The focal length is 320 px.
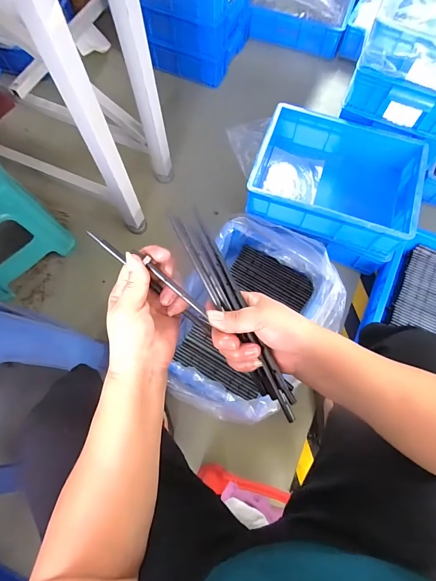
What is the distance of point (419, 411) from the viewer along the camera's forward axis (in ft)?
0.979

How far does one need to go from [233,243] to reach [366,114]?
50.2cm

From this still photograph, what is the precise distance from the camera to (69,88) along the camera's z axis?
55.1 centimetres

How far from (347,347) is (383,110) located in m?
0.818

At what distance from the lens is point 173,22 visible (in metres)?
0.978

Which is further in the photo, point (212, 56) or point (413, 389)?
point (212, 56)

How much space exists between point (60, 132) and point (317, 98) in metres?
0.914

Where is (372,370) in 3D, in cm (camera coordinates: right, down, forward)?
(14.9, 7.8, 30.6)

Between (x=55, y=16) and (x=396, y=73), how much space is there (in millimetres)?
739

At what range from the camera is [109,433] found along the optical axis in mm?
310

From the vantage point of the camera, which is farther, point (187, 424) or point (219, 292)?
point (187, 424)

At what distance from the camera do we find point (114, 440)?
12.14 inches

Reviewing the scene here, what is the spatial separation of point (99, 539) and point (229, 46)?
4.609ft

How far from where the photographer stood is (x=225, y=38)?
3.565ft

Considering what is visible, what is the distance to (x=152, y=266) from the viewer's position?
1.069ft

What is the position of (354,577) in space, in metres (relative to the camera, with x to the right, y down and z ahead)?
(0.094, 0.199, 0.215)

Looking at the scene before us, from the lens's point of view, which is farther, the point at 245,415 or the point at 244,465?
the point at 244,465

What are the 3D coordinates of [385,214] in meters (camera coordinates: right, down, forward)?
(0.493, -0.220, 0.939)

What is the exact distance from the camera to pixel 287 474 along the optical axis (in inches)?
29.60

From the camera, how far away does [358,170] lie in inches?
36.77

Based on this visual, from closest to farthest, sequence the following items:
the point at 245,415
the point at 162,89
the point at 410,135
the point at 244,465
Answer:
the point at 245,415 → the point at 244,465 → the point at 410,135 → the point at 162,89

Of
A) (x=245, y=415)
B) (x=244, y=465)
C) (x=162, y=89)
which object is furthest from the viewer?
(x=162, y=89)

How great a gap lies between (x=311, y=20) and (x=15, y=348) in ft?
4.715
